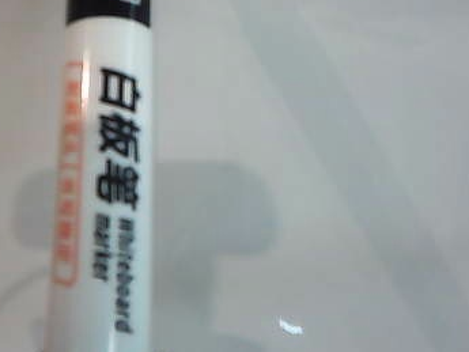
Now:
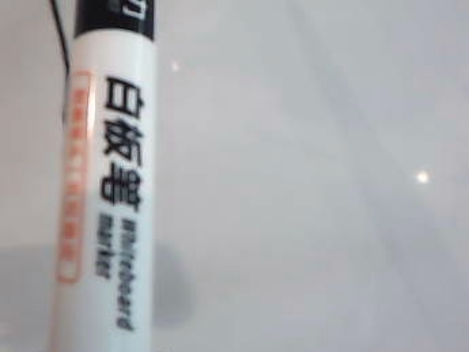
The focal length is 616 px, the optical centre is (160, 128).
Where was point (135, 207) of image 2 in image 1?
moved
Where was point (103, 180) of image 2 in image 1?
moved
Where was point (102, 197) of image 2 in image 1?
moved
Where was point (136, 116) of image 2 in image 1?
moved
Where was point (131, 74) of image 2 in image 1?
moved
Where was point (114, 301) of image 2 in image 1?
moved
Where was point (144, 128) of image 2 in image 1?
moved
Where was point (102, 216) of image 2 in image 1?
moved
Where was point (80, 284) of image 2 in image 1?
moved
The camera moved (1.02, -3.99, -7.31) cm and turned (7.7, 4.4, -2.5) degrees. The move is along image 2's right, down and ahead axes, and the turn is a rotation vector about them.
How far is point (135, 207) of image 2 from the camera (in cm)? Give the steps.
In image 1: it moved, so can't triangulate
Depth ~ 9.3 cm
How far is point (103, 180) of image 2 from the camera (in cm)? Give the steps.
In image 1: it moved, so can't triangulate
Depth ~ 9.3 cm
